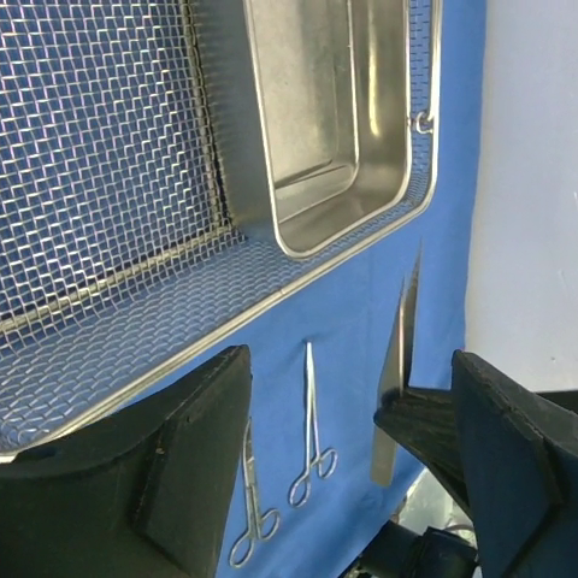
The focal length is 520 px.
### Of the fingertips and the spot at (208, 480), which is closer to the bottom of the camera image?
the spot at (208, 480)

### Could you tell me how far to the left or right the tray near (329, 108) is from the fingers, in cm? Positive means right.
-1.7

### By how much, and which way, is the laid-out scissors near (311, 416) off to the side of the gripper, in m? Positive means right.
-0.038

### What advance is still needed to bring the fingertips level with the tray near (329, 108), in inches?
10.0

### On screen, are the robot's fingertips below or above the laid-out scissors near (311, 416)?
above

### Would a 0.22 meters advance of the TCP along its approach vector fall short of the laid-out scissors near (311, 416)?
no

